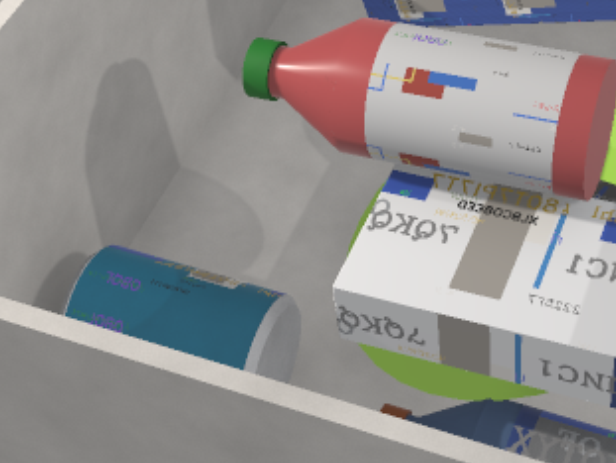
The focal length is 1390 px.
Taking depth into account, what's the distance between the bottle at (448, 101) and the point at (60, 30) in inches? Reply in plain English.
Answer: I'd say 7.8 in.
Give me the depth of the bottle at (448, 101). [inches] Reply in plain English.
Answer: Looks like 24.9 in.
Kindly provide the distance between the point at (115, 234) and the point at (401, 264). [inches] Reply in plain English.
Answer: I get 9.2 in.
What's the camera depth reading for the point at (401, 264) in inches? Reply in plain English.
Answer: The point at (401, 264) sits about 25.3 in away.
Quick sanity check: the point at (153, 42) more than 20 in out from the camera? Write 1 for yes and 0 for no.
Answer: 1
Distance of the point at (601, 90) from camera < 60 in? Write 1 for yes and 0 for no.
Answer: 1
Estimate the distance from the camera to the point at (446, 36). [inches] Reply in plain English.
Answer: About 25.6 in.
